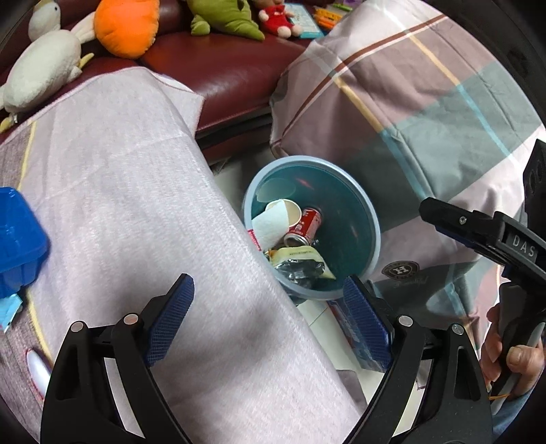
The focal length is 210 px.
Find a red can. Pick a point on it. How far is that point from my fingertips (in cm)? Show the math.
Where the fingertips would meet: pixel (266, 276), depth ≈ 13.1 cm
Red can: pixel (300, 235), depth ≈ 40.0 cm
Ahead = object depth - fingertip depth = 40.0 - 13.1 = 26.9 cm
Right of the fingertips ≈ 6.4 cm
Down from the fingertips ≈ -1.0 cm
Total distance = √(ahead² + right² + down²) = √(26.9² + 6.4² + (-1.0)²) = 27.7 cm
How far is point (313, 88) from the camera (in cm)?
32.3
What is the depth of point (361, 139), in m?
0.324
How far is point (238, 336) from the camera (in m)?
0.161
